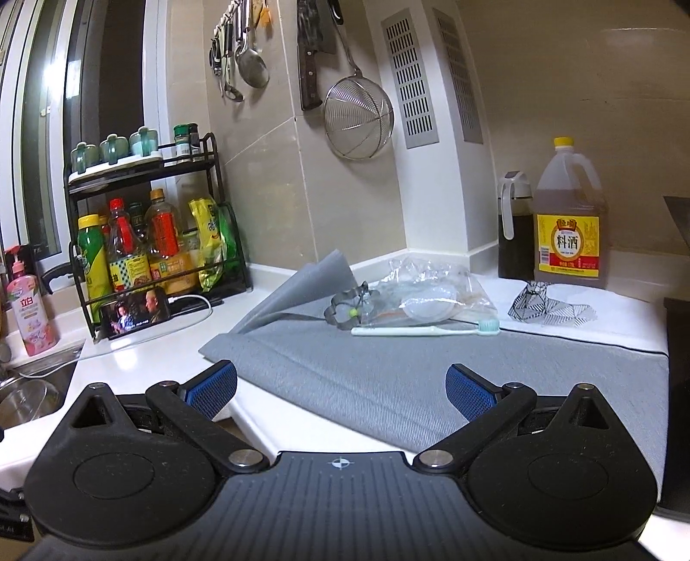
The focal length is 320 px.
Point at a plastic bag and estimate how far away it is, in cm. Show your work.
Position in the image: (420, 293)
Opposite edges: (365, 294), (482, 287)
Apparent size = √((482 − 365)² + (294 − 287)²) = 117 px
Real size ≈ 16.5 cm
Distance from the camera = focal length × real size ÷ apparent size = 320 × 16.5 ÷ 117 = 45.1 cm
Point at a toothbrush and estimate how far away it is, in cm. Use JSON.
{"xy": [487, 326], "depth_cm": 35.5}
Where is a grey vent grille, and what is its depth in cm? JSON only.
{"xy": [399, 29], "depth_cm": 49.0}
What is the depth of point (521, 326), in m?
0.35
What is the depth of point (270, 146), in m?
0.56
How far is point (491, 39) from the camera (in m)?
0.47
